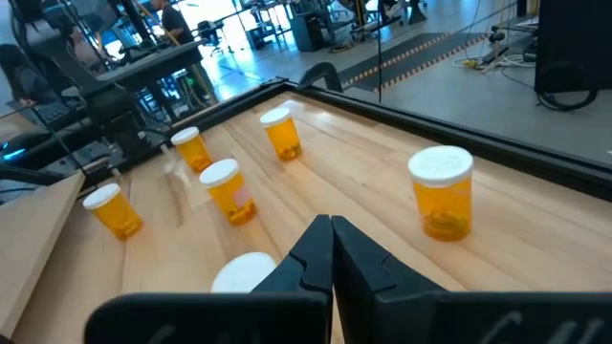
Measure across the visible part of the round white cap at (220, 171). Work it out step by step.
Actual span ~ 4.4 cm
Opposite edges: (200, 182), (237, 163)
Span in the image = sqrt((237 - 200)**2 + (182 - 163)**2) = 42 px
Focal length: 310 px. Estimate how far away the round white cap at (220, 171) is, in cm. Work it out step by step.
Depth = focal length * actual span / span in the image = 310 * 4.4 / 42 = 32.5 cm
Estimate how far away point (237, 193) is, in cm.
34.1
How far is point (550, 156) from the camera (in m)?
0.27
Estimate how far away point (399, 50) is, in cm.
365.8
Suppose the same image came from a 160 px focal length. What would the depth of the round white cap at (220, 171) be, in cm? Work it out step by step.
Depth = focal length * actual span / span in the image = 160 * 4.4 / 42 = 16.8 cm
